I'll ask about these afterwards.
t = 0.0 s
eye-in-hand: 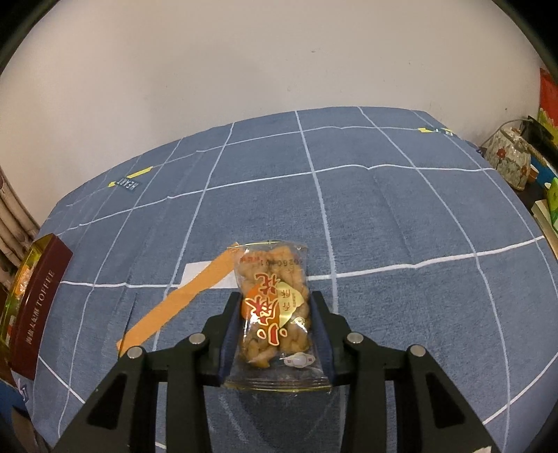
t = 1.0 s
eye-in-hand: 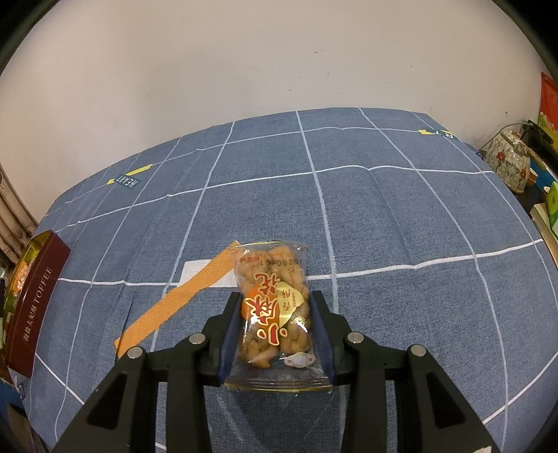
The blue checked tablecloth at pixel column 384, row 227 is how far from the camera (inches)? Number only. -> 6.1
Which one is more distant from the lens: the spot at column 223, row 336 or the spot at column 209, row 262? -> spot at column 209, row 262
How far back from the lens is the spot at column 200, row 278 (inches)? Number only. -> 6.1
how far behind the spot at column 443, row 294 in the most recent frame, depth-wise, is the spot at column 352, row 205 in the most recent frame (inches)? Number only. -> 2.6
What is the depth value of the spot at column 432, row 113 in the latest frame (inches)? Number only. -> 12.6
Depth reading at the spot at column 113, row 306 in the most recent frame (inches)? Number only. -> 5.8
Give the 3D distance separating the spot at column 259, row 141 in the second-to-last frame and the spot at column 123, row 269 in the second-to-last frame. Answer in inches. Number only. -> 9.8
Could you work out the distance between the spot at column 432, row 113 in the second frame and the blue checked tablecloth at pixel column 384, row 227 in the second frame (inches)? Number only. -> 16.5
